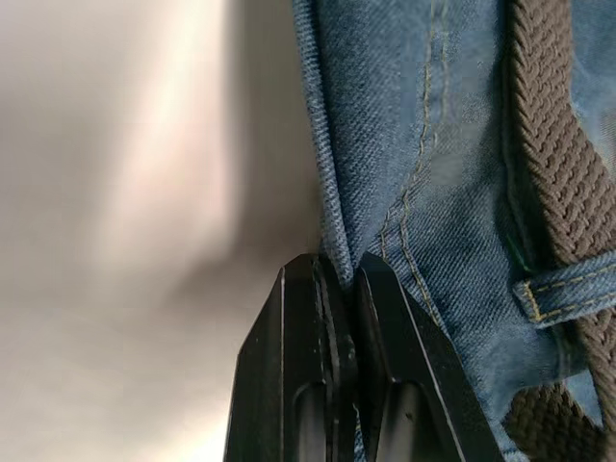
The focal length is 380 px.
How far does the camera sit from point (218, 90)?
0.273 feet

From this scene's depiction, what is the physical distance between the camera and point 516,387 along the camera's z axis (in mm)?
115

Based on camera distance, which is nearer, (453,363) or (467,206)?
(453,363)

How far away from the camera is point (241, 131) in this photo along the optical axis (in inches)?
3.43

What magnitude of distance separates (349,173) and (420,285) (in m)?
0.047

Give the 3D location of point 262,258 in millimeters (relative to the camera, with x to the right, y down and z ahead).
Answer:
(-12, 9, 97)

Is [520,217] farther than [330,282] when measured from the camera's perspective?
Yes

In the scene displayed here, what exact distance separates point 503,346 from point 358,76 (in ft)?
0.291

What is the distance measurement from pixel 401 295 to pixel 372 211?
18 mm

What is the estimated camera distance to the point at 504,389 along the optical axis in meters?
0.114

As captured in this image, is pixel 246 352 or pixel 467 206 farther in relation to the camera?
pixel 467 206

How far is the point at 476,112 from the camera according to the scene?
0.364 feet

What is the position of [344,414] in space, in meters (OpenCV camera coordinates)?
(0.006, 0.032, 0.064)

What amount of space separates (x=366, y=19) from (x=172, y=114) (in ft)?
0.143

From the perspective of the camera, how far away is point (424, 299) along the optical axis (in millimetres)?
104

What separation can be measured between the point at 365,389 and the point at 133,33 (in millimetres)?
80

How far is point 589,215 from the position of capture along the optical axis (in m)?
0.107

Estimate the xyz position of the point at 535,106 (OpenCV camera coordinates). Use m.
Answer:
(0.067, -0.035, 0.110)

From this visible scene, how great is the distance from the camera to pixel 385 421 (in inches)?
2.40

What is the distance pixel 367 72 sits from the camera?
2.71 inches

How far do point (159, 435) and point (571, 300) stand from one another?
11.6 cm
